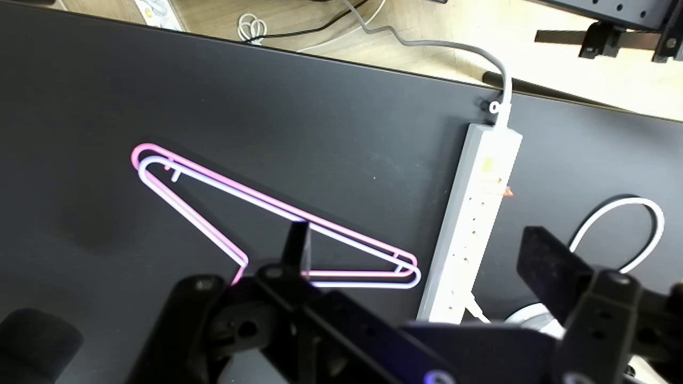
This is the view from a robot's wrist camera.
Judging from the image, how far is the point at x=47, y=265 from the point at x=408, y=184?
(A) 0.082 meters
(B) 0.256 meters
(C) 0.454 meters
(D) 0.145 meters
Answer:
C
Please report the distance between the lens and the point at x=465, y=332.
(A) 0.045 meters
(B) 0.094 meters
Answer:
B
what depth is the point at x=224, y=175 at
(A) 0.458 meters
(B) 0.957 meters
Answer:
A
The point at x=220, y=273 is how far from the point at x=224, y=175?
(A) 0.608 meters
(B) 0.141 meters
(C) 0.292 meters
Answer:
B
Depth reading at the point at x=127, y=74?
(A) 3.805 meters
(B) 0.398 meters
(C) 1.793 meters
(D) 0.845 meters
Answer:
B
